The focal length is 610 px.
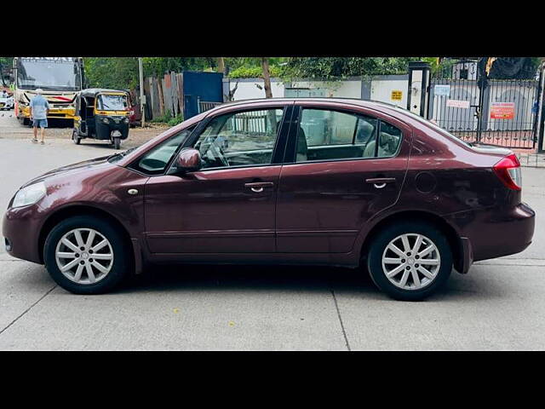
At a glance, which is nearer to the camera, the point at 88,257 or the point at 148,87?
the point at 88,257

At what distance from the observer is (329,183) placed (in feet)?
17.2

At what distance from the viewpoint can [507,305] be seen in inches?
209

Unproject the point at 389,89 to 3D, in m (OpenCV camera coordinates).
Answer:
(4.06, -3.97, 21.14)

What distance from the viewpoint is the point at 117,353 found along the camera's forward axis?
4234 millimetres

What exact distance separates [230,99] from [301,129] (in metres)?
20.9

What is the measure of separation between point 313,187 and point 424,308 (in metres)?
1.39

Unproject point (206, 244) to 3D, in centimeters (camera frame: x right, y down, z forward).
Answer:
(-58, 35, 539)

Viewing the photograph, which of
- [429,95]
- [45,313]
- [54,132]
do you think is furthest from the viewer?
[54,132]

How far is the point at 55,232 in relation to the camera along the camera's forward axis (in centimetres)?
539

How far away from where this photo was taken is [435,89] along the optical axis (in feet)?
65.2

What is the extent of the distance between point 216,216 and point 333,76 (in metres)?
17.5

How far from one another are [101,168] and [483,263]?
13.4 feet

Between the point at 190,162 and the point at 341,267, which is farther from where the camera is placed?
the point at 341,267

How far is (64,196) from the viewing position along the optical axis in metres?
5.39

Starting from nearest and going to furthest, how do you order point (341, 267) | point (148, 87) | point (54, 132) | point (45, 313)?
point (45, 313), point (341, 267), point (54, 132), point (148, 87)

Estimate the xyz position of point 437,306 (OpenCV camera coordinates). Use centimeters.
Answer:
(142, 88, 525)

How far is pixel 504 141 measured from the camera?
2067 centimetres

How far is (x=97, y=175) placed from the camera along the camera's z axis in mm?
5449

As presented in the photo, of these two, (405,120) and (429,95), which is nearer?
(405,120)

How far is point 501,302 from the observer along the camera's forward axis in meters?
5.39

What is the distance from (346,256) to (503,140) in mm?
17571

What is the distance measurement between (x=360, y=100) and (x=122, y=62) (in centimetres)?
3106
